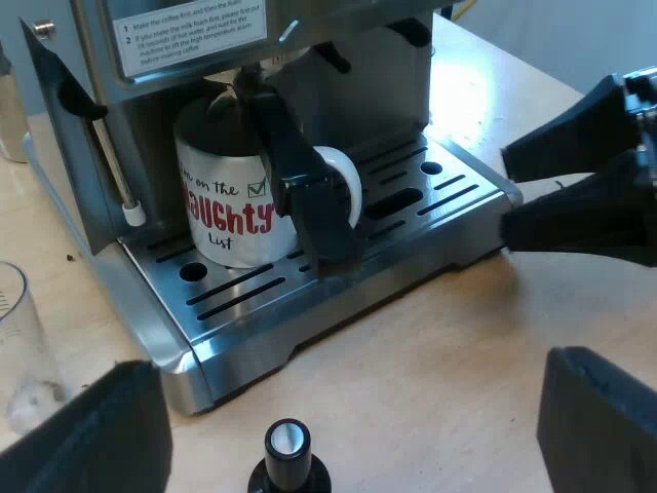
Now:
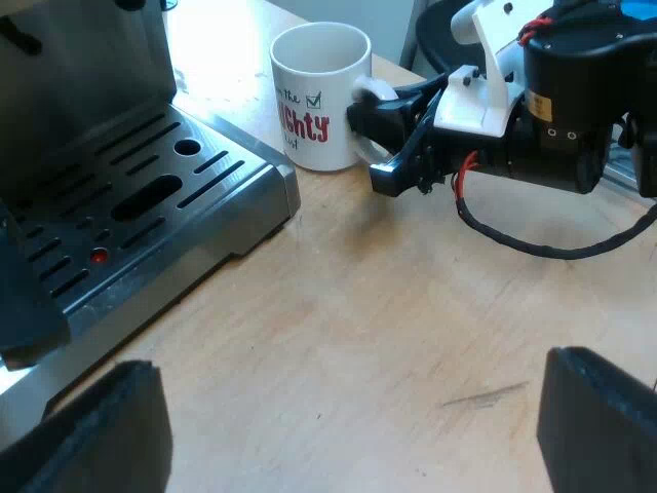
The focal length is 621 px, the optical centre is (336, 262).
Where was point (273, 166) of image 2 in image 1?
[504, 193]
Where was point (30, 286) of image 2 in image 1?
[343, 223]
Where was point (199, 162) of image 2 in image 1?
[439, 181]
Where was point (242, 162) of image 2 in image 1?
[476, 186]
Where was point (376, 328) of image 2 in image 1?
hidden
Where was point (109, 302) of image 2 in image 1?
[354, 278]
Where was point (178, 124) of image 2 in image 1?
[426, 149]
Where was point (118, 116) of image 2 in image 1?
[379, 137]
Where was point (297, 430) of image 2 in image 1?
[490, 426]
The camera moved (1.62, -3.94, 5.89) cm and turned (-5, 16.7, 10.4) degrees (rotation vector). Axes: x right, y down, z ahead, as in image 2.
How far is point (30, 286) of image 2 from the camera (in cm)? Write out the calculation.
Same point in image 1: (343, 223)
Lens distortion: small
Corrected for the turn = (343, 223) rotated by (5, -16.7, -10.4) degrees = (145, 182)
Parallax in x = 145 − 30 = 115 px
Pixels from centre = 145 − 336 = -191 px
Depth = (focal length × move right − pixels from centre × move ahead) / parallax = (621 × 1.62 − (-191) × 5.89) / 115 = (1006.02 − (-1124.99)) / 115 = 2131.01 / 115 = 18.5 cm
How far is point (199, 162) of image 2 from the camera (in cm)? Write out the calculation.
Same point in image 1: (439, 181)
Lens distortion: small
Corrected for the turn = (439, 181) rotated by (5, -16.7, -10.4) degrees = (236, 124)
Parallax in y = 124 − 162 = -38 px
Pixels from centre = 124 − 262 = -138 px
Depth = (focal length × move down − pixels from centre × move ahead) / parallax = (621 × (-3.94) − (-138) × 5.89) / (-38) = (-2446.74 − (-812.82)) / (-38) = -1633.92 / (-38) = 43.0 cm
